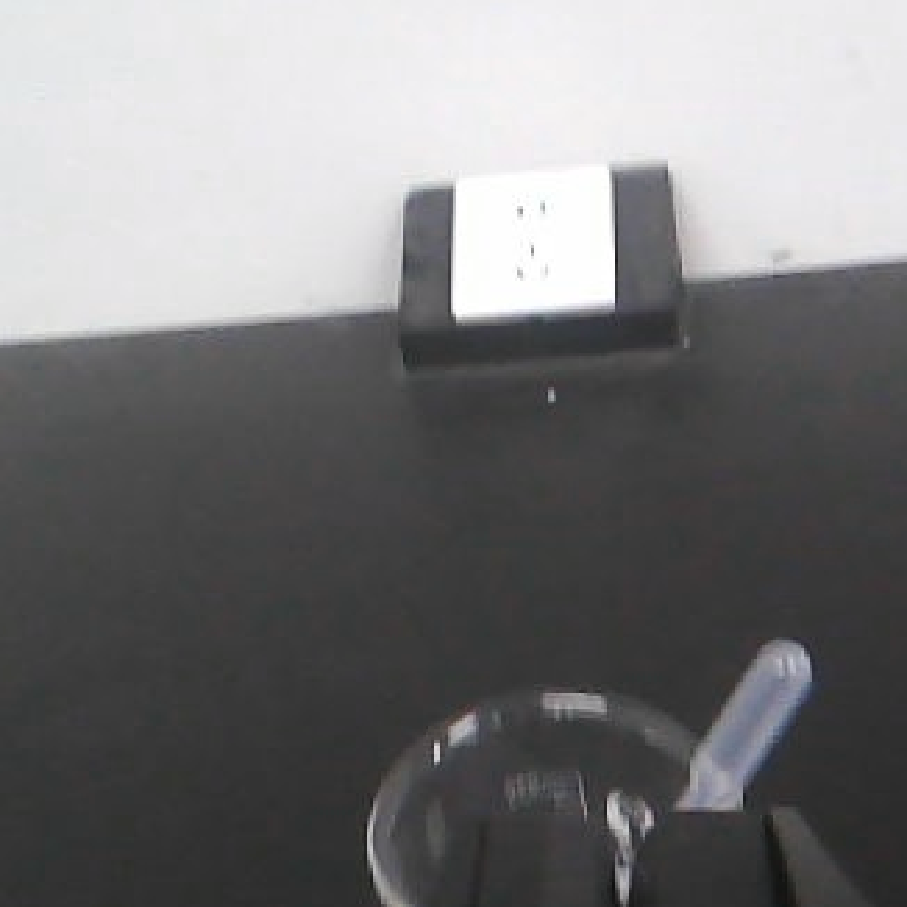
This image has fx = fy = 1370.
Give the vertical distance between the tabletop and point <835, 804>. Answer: 0 millimetres
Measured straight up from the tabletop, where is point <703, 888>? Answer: 229 millimetres
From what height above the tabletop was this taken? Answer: 308 millimetres
